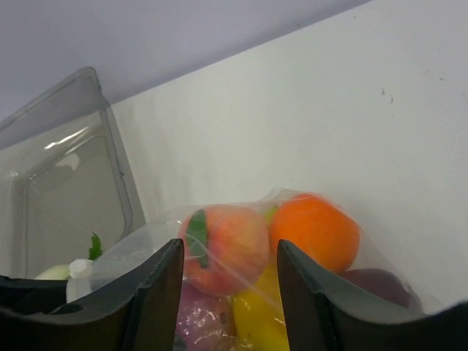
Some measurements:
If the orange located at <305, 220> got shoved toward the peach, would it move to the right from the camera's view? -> no
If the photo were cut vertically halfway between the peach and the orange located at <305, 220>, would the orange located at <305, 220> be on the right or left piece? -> right
